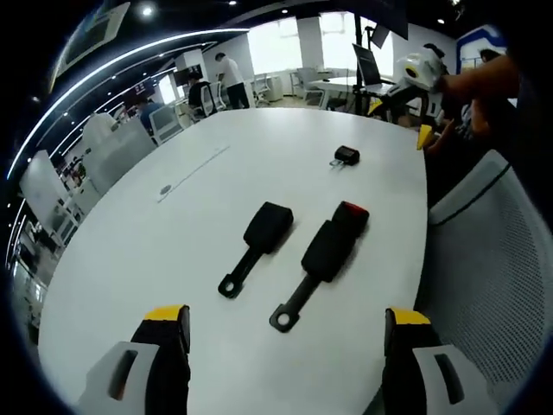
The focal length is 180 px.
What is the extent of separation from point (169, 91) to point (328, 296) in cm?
445.8

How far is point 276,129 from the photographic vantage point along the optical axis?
565 mm

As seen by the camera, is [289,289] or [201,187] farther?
[201,187]

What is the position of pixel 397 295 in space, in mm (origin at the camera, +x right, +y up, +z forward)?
(148, -99, 191)

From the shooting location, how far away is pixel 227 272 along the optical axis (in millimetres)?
249

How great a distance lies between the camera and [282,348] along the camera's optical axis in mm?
173

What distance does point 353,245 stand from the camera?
25.0cm

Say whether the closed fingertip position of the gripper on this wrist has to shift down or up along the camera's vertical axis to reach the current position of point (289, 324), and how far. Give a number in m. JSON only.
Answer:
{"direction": "down", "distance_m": 0.065}

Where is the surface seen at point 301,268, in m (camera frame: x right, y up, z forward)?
(0.025, -0.066, 0.240)

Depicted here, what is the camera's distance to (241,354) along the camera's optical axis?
172 millimetres

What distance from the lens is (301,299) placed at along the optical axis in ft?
0.68

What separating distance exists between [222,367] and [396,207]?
36.3 centimetres

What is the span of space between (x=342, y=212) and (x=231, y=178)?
26.4 cm

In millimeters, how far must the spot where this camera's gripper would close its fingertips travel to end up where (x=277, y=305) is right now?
107

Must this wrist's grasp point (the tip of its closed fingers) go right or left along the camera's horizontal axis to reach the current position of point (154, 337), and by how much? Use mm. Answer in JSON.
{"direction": "left", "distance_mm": 64}

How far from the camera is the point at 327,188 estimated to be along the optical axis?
0.34 m

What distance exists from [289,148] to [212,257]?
33.7 cm

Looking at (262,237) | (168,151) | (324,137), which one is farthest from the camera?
(168,151)

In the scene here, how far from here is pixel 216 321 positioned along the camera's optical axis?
0.20 metres

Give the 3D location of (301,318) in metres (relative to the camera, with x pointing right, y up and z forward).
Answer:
(0.022, -0.119, 0.196)

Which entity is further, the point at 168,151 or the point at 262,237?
the point at 168,151

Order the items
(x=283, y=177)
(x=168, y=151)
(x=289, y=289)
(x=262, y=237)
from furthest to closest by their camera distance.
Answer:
1. (x=168, y=151)
2. (x=283, y=177)
3. (x=262, y=237)
4. (x=289, y=289)

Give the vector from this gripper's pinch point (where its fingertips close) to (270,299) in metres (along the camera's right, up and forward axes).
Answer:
(-0.019, -0.043, 0.101)

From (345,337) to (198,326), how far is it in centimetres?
18.9

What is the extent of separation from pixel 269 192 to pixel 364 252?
205mm

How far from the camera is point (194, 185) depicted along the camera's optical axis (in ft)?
1.34

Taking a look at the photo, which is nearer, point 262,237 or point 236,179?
point 262,237
